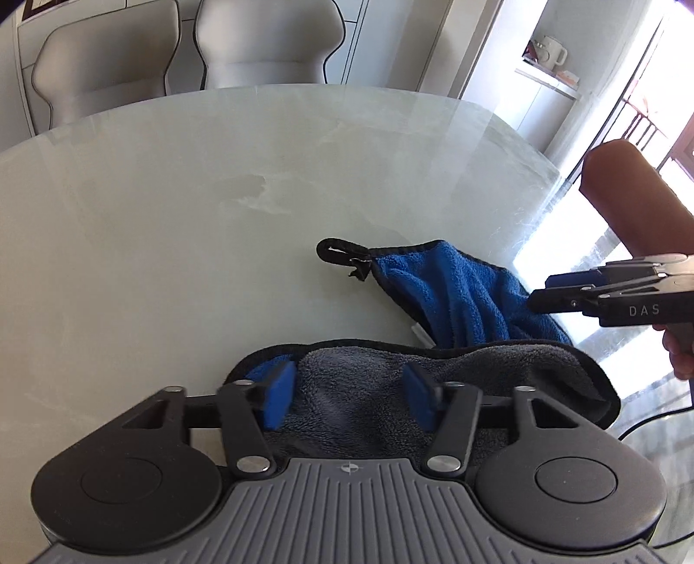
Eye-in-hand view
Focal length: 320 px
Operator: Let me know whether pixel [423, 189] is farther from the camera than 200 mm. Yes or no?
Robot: yes
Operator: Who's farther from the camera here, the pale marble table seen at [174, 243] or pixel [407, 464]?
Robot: the pale marble table seen at [174, 243]
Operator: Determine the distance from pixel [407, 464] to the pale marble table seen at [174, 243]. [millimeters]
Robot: approximately 227 mm
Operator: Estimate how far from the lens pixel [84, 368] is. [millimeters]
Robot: approximately 151 mm
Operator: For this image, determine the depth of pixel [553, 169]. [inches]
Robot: approximately 19.3 in
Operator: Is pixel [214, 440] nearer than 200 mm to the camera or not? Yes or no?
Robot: yes
